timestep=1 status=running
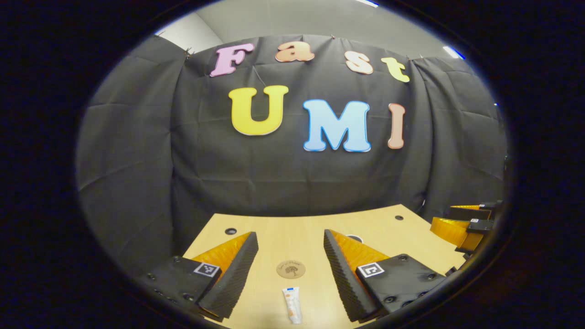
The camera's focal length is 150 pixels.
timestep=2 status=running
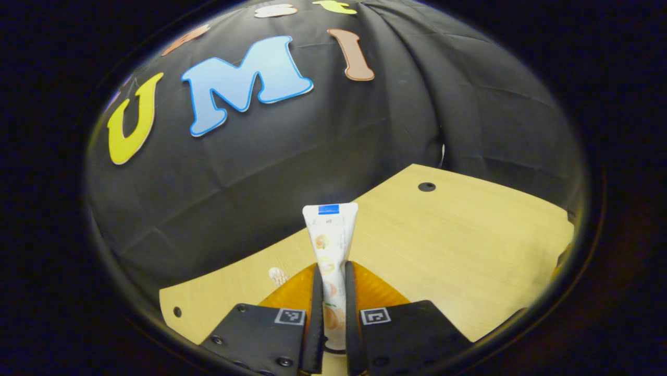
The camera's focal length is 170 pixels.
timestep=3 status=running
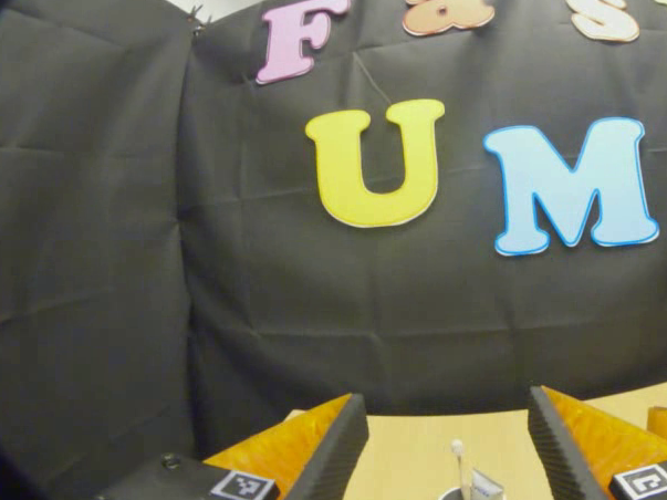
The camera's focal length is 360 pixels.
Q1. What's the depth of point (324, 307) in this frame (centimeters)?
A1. 92.2 cm

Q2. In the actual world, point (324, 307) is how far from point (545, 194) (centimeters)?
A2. 64.0 cm

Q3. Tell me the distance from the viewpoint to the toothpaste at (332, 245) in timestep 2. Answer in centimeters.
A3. 12.1 cm

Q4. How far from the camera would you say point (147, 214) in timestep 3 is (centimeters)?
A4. 101.9 cm

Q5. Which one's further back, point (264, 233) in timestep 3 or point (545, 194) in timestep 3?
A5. Point (264, 233) in timestep 3

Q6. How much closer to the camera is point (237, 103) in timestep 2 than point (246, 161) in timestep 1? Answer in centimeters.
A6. 47.1 cm

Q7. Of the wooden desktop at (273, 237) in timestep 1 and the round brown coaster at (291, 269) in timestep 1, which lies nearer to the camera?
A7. The round brown coaster

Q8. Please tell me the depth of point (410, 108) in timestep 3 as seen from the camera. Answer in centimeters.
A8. 83.3 cm

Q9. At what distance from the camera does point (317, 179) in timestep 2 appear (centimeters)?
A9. 52.4 cm

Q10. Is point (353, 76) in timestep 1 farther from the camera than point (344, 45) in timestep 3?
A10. Nope

